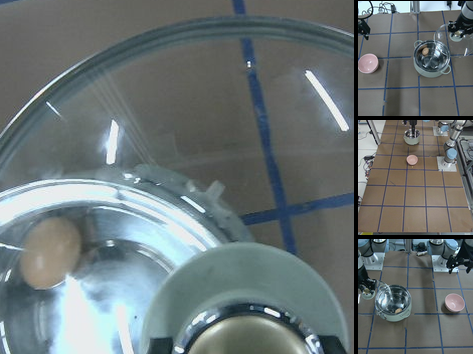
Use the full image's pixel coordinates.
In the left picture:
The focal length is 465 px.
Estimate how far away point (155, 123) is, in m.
0.416
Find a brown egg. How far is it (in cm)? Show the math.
Location: (50, 254)
Edges: (23, 278), (75, 226)
Size in pixels = √((75 - 23)² + (278 - 226)²) = 74 px
True size ≈ 3.9 cm
Distance from the camera = focal length × true size / size in pixels = 465 × 3.9 / 74 = 24.5 cm
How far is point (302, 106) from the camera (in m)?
0.411
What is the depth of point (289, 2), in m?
0.408
